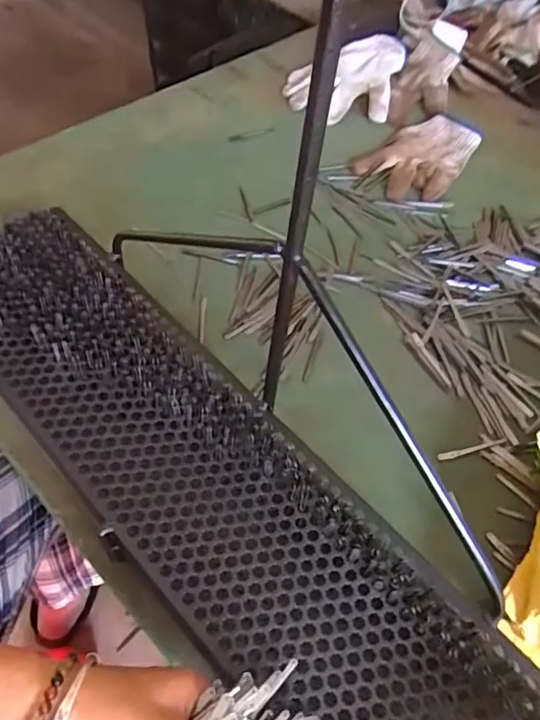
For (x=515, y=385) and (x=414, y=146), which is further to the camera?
(x=414, y=146)

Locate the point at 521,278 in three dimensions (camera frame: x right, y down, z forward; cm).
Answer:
(28.2, -9.0, 62.9)

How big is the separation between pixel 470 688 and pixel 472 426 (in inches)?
9.58

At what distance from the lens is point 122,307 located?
1.512 ft

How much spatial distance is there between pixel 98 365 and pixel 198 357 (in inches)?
3.06

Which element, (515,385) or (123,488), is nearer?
(123,488)

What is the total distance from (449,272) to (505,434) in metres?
0.20

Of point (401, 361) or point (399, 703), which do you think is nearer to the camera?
point (399, 703)

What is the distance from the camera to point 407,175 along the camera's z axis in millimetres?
719

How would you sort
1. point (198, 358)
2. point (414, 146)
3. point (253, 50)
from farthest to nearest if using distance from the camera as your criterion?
1. point (253, 50)
2. point (414, 146)
3. point (198, 358)

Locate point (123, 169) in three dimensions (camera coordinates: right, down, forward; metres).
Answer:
(-0.181, -0.234, 0.705)

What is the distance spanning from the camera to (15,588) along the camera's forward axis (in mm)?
503

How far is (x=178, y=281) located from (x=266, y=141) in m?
0.28

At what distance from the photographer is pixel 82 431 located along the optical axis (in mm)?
405

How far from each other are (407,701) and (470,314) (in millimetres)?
396

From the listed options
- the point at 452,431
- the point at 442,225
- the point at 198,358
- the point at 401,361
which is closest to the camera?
the point at 198,358

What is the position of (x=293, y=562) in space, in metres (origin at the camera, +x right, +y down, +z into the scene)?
(0.015, 0.133, 0.356)

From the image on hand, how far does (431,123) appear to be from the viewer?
79.1 cm

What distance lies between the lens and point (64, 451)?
1.293ft

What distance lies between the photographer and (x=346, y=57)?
0.81 metres

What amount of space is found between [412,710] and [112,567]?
23.0 centimetres

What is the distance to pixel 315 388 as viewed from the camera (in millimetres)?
521

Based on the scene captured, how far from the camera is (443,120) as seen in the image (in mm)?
787
